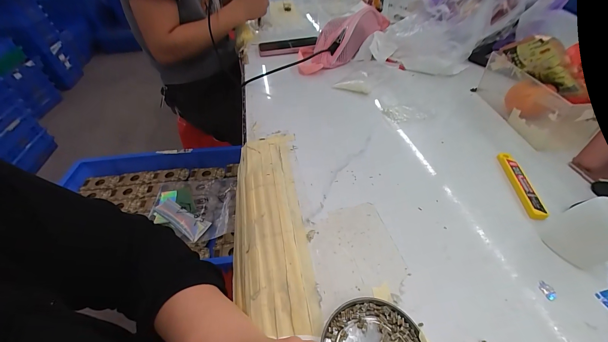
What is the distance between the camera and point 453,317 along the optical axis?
0.215m

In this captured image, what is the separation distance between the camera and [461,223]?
0.278 meters

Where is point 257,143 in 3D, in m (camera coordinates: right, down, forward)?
(-0.071, -0.042, 0.394)

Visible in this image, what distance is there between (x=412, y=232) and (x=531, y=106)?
274 mm

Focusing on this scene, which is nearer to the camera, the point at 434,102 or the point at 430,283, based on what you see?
the point at 430,283

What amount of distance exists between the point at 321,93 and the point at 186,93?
542 millimetres

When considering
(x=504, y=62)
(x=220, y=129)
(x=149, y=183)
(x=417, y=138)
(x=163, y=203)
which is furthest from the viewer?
(x=220, y=129)

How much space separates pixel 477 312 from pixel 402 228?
91 mm

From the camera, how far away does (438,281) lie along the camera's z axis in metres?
0.236

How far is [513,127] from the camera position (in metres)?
0.392

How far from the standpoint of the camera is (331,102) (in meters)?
0.532

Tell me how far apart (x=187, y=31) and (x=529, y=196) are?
79.9 cm

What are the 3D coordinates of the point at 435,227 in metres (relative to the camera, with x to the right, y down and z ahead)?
(0.141, 0.061, 0.276)

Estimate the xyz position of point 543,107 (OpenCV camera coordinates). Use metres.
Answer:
(0.319, -0.085, 0.342)

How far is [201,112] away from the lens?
0.858 m

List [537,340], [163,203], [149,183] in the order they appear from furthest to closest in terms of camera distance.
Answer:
[149,183]
[163,203]
[537,340]

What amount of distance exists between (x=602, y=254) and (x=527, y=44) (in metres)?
0.312

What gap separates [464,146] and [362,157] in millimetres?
154

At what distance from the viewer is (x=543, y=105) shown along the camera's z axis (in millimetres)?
341

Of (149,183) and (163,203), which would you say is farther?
(149,183)

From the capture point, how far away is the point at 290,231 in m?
0.275

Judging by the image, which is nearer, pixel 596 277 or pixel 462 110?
pixel 596 277

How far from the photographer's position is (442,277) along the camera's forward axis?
23.8cm
